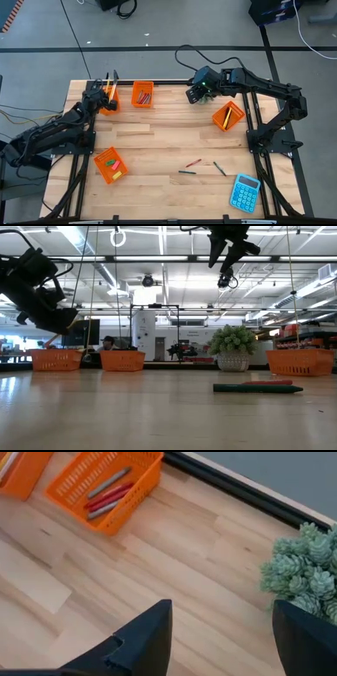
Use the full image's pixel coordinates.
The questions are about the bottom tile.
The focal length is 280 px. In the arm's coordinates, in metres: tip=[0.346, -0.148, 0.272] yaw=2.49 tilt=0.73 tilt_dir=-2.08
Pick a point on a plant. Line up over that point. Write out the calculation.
Plant: pixel (336, 581)
Where the gripper would land: (234, 650)
Gap right in the picture ≈ 0.097 m
Gap up in the picture ≈ 0.054 m
Picture right, in the arm's axes = (cos(yaw), sin(yaw)) = (cos(2.49), sin(2.49)) = (-0.795, 0.606)
Picture up, in the arm's axes = (-sin(yaw), cos(yaw)) = (-0.606, -0.795)
Move = gap right · picture right + gap up · picture up = 0.097 · (-0.795, 0.606) + 0.054 · (-0.606, -0.795) = (-0.110, 0.016) m
Target = tip + move = (0.346, -0.148) + (-0.110, 0.016) = (0.236, -0.132) m
Distance to move = √((-0.110)² + 0.016²) = 0.111 m
Lined up before moving (within 0.02 m)? 0.111 ≥ 0.02, so no
